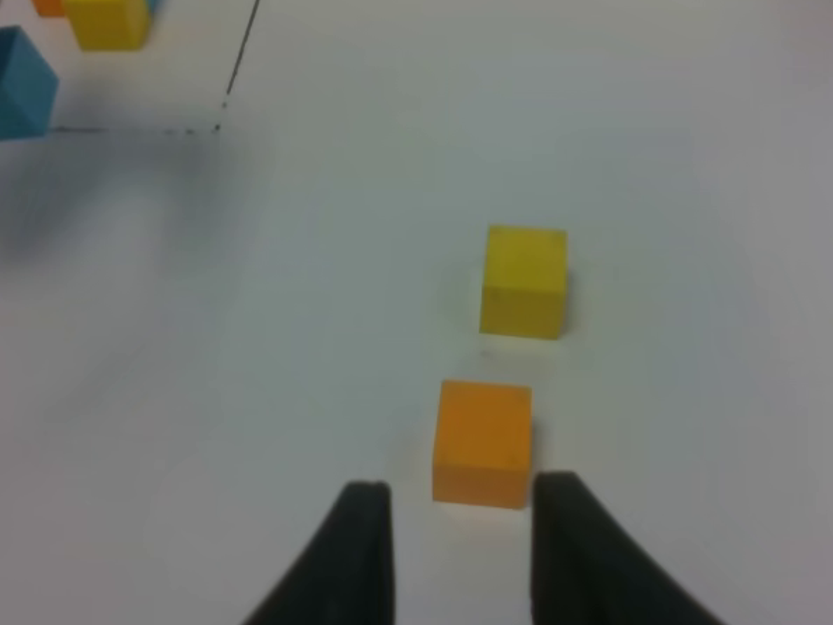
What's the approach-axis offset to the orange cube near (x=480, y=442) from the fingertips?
21.2 centimeters
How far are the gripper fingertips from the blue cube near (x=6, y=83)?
34.8 centimeters
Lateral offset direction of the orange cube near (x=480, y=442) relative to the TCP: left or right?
right
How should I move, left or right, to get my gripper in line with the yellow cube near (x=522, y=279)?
right
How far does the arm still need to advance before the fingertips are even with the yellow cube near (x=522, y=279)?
28.5 centimeters
